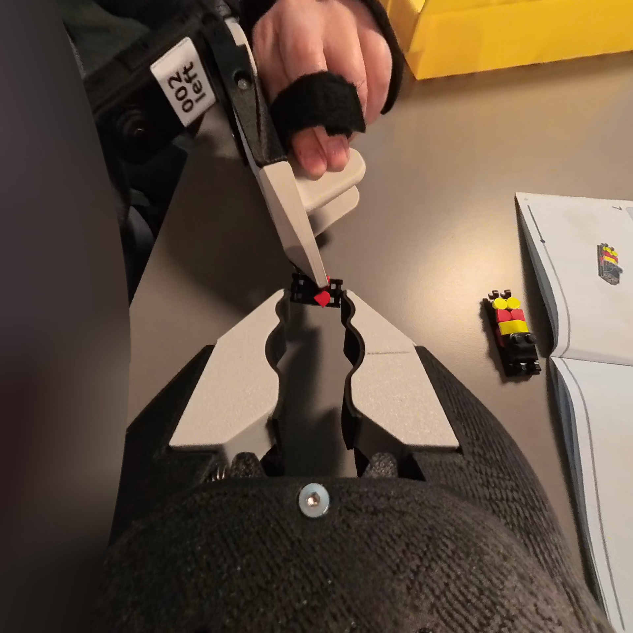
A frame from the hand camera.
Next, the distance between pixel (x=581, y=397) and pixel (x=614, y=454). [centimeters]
Roughly 3.0 centimeters in a straight line.
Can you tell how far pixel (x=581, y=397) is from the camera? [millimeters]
Somewhere near 146 millimeters.
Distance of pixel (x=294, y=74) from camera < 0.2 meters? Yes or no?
Yes.
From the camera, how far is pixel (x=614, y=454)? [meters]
Looks like 0.137 meters.
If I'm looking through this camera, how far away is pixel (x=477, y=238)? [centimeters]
It's about 19.6 centimeters away.
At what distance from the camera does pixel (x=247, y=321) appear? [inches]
Pixel (x=247, y=321) sits about 4.2 inches away.
